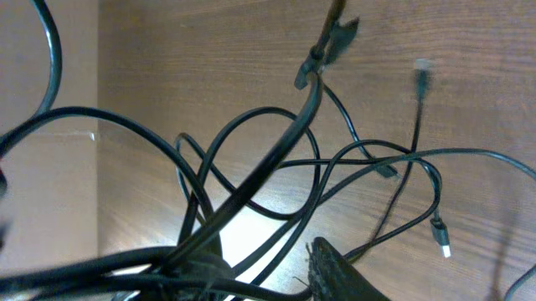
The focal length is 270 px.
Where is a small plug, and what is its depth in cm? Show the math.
Pixel: (440, 232)
Opposite edges: (437, 218), (445, 257)
Span in pixels = √((445 - 437)² + (257 - 218)²) = 40 px
Physical span ≈ 3.9 cm
Distance from the camera = focal length × physical span / span in pixels = 270 × 3.9 / 40 = 26.3 cm
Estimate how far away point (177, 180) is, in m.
0.54
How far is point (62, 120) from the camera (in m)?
0.70
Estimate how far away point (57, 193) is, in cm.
71.7
